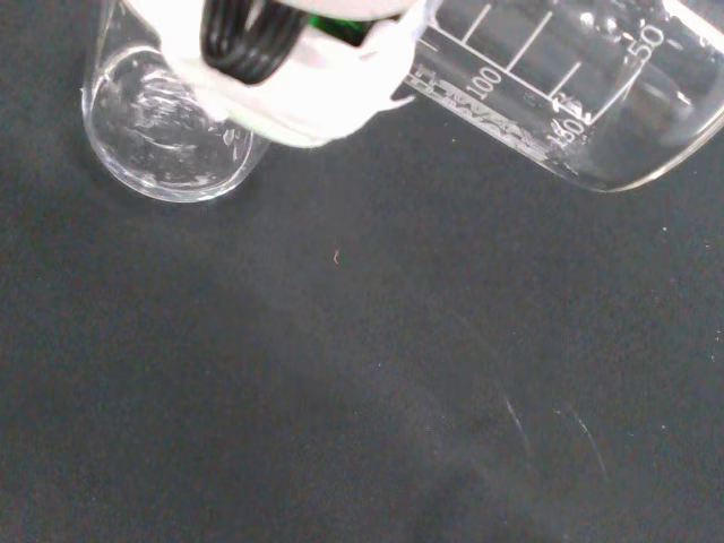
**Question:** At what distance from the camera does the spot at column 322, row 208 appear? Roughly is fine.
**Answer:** 276 millimetres

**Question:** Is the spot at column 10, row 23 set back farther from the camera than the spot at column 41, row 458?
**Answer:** Yes

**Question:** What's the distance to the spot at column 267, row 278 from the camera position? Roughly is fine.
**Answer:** 258 millimetres

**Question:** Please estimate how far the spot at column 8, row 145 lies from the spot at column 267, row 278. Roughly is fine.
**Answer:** 97 millimetres

